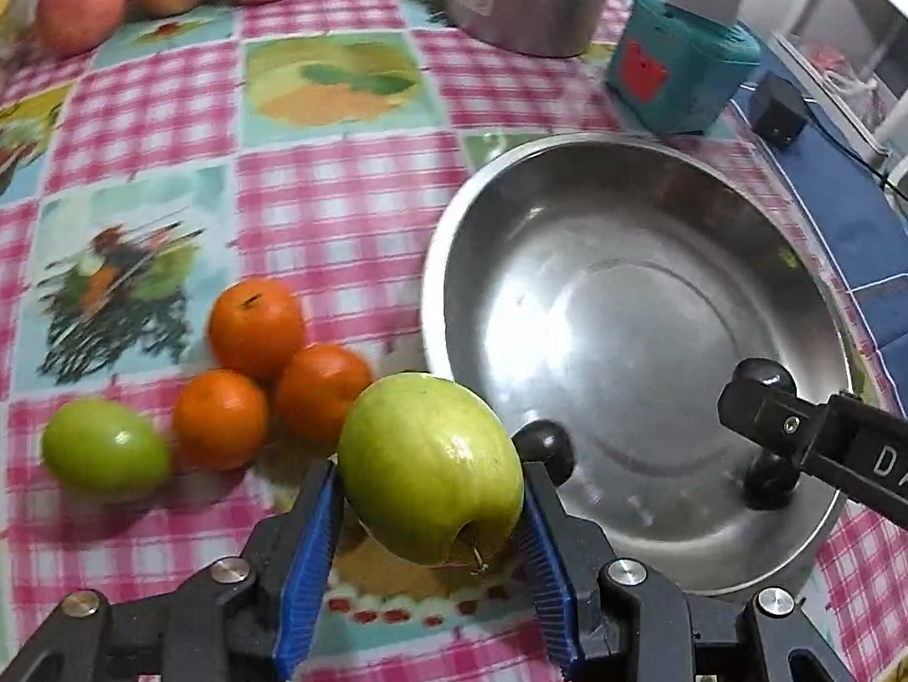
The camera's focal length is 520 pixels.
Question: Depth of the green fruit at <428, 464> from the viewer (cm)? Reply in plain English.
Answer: The camera is 9.7 centimeters from the green fruit at <428, 464>.

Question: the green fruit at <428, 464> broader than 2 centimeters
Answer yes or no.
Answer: Yes

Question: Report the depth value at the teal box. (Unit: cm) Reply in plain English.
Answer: Roughly 26.5 centimeters.

